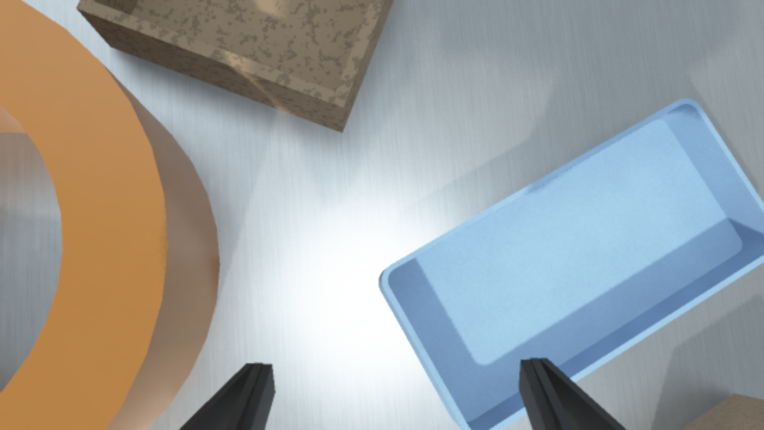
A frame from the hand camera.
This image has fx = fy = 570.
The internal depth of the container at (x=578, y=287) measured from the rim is 1.4 centimeters.
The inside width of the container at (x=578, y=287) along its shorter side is 4.5 centimeters.
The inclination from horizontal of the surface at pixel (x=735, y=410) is 90°.
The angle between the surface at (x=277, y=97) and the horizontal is 90°.
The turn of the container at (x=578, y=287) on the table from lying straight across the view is 30°.
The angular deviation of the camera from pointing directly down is 10°.
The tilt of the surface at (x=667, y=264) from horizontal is 0°.
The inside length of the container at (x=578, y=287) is 9.7 centimeters.
